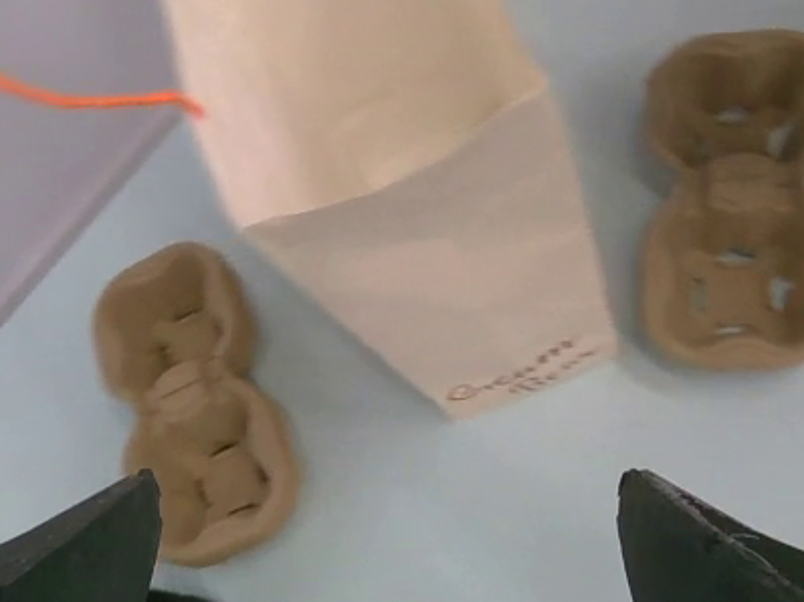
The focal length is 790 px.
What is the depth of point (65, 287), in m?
0.645
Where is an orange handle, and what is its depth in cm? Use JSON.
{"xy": [116, 104], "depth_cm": 62.1}
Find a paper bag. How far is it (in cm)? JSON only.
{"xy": [380, 134], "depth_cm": 56.1}
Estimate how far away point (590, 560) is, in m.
0.451
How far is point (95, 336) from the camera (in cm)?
53.4
